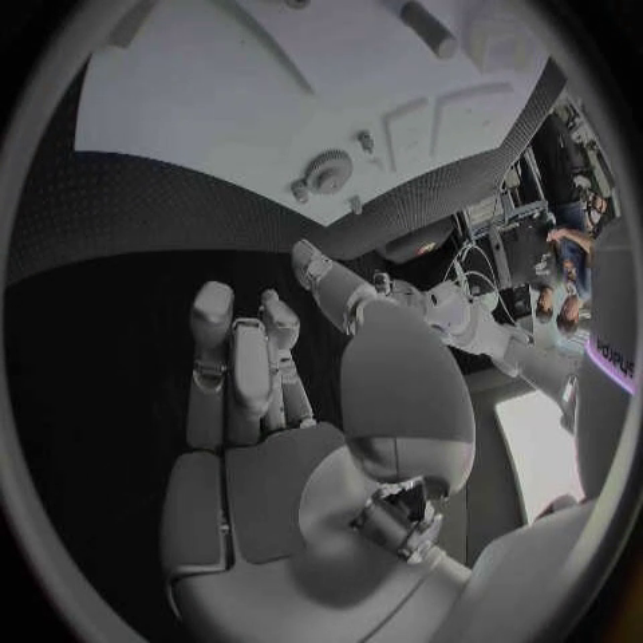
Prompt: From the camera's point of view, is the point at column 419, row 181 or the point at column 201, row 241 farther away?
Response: point at column 419, row 181

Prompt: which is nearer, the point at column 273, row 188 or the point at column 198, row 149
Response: point at column 198, row 149

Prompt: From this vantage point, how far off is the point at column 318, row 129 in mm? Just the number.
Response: 136

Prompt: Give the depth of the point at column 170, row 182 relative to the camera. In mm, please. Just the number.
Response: 120

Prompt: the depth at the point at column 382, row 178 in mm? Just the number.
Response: 248

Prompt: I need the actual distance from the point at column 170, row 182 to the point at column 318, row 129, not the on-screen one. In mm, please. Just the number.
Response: 148

